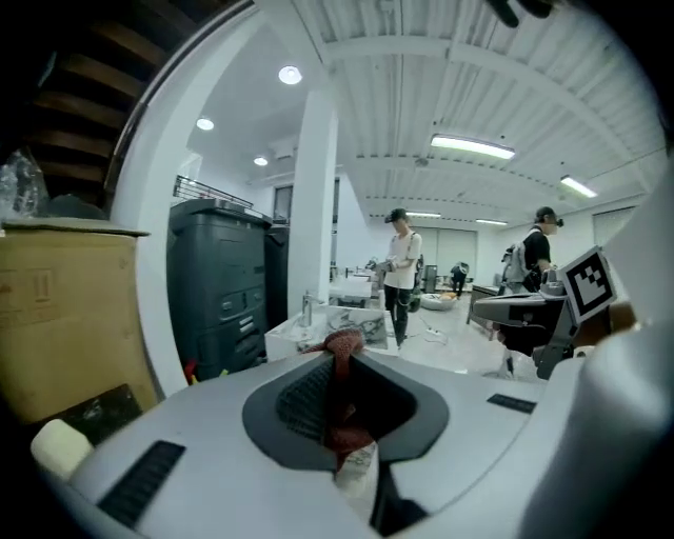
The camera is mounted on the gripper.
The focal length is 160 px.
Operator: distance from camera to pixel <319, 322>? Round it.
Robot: 31 in
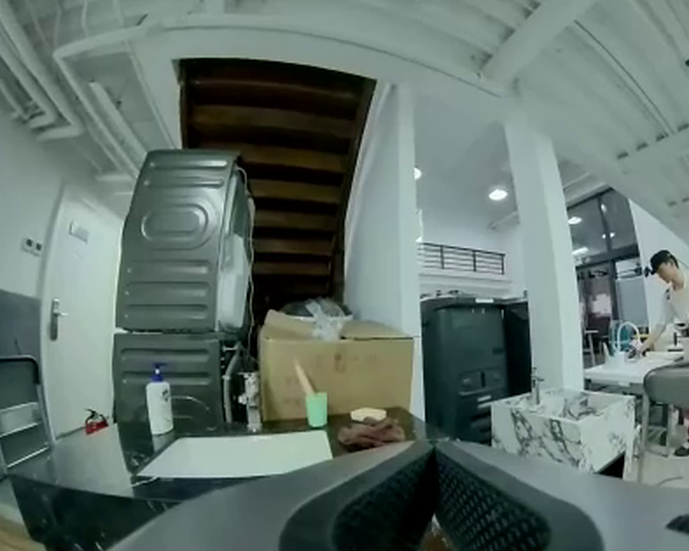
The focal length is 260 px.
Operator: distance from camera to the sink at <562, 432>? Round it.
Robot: 22 in
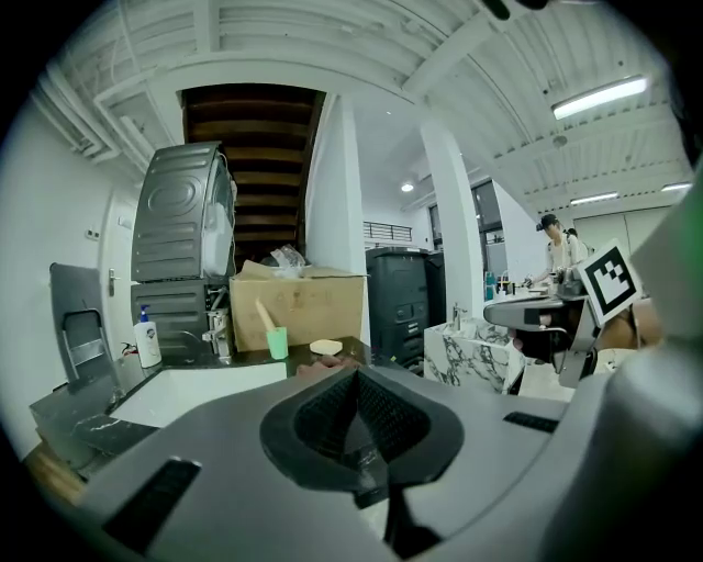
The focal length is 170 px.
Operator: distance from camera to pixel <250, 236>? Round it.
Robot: 84 in
